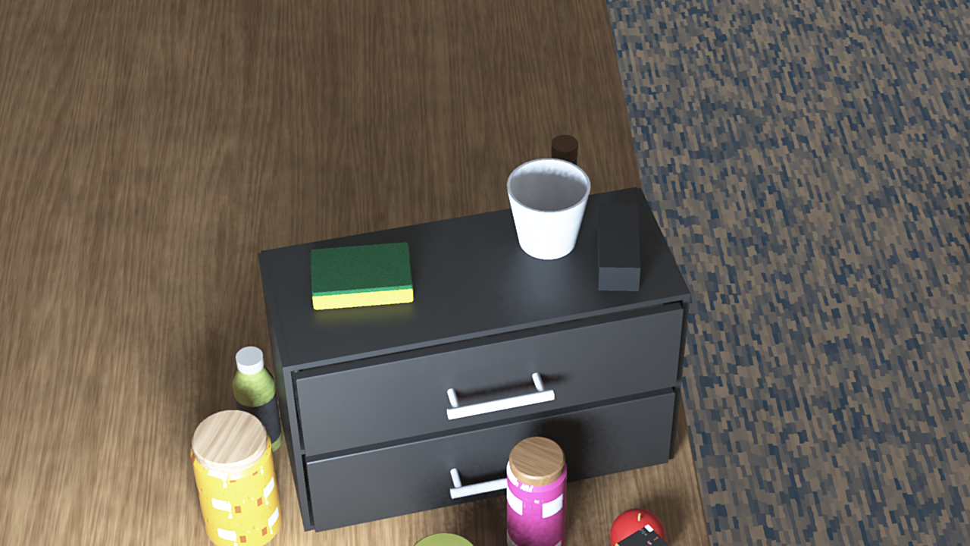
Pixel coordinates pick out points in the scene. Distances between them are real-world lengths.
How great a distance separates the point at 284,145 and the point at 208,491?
0.70 m

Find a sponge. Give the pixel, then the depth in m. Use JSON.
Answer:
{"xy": [361, 275], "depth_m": 1.796}

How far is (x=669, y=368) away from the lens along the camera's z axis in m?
1.86

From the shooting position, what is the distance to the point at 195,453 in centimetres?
181.5

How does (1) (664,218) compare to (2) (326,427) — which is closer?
(2) (326,427)

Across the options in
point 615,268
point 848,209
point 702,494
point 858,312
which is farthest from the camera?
point 848,209

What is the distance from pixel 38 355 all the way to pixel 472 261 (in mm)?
612

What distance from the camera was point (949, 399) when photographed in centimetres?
323.9

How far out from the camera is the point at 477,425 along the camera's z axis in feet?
6.11

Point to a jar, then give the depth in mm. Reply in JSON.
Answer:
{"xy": [236, 479], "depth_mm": 1812}

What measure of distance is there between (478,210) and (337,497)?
0.56 metres

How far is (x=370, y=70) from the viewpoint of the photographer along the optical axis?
2528 millimetres

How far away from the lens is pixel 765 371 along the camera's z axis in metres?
3.29

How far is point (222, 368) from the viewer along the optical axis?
6.896 ft

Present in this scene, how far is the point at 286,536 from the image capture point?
1.92 metres

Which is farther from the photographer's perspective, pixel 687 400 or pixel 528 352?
pixel 687 400

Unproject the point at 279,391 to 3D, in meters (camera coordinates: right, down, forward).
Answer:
(-0.231, 0.133, 1.940)

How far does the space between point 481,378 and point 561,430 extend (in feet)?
0.46

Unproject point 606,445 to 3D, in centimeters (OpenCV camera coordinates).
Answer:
(13.6, 19.2, 192.8)
